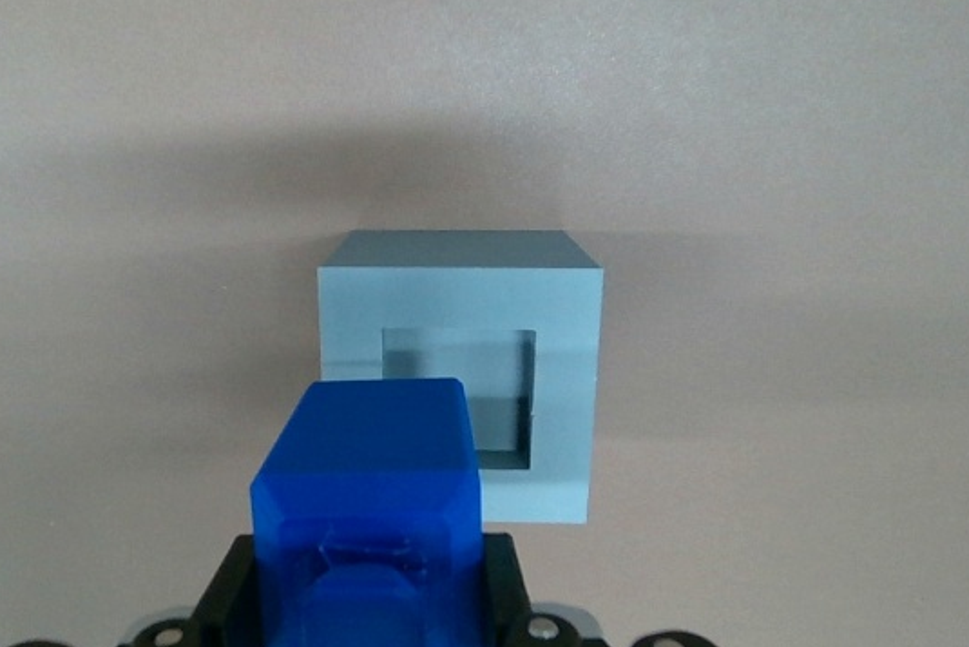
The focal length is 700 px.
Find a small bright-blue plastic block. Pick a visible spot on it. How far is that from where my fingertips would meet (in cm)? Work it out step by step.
Where the fingertips would meet: at (379, 551), depth ≈ 15.5 cm
Small bright-blue plastic block: at (364, 492), depth ≈ 13.7 cm
Ahead = object depth - fingertip depth = 13.7 - 15.5 = -1.8 cm
Right of the fingertips ≈ -0.2 cm
Down from the fingertips ≈ -1.8 cm
Straight-line distance = sqrt(ahead^2 + right^2 + down^2) = sqrt((-1.8)^2 + (-0.2)^2 + (-1.8)^2) = 2.6 cm
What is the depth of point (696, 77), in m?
0.28
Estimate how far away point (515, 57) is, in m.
0.28
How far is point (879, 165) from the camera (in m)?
0.28
